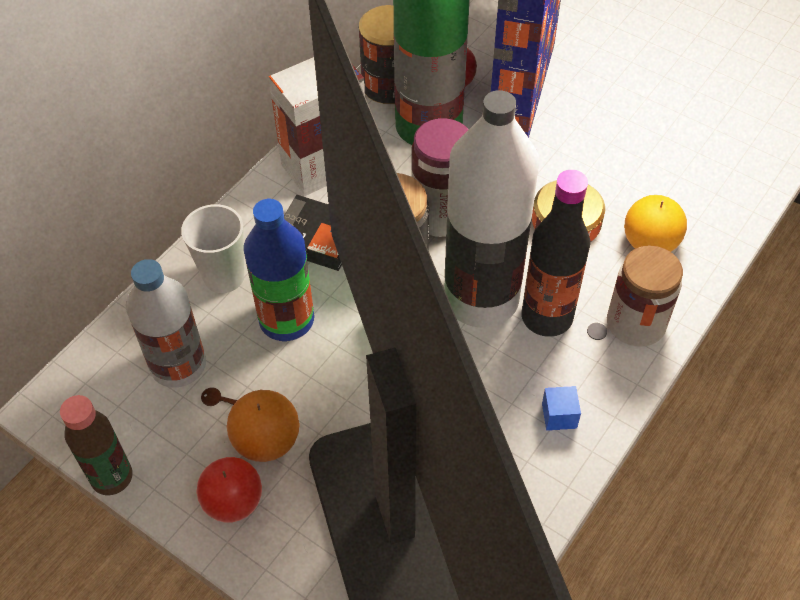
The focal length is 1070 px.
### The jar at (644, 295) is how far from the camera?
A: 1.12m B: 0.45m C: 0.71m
A

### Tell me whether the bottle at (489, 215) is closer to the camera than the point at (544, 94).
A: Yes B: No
A

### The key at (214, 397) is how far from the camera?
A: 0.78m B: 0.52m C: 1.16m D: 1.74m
C

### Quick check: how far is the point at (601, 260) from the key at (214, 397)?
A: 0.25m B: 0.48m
B

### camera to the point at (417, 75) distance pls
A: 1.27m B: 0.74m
A

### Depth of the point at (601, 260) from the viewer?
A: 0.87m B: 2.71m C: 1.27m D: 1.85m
C

